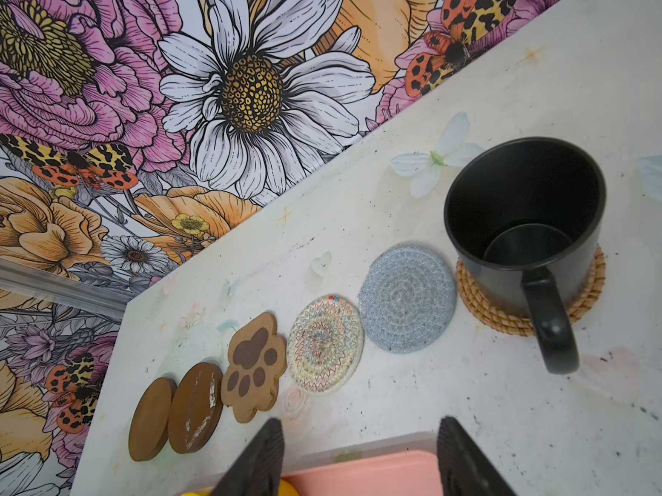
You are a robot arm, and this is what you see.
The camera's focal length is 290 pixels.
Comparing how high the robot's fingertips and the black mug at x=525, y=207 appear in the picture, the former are lower.
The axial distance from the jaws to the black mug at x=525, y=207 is 15.6cm.
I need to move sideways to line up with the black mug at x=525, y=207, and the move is 13.2cm right.
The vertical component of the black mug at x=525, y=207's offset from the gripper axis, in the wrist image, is 2.8cm up.
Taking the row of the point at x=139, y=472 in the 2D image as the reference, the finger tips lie above it.
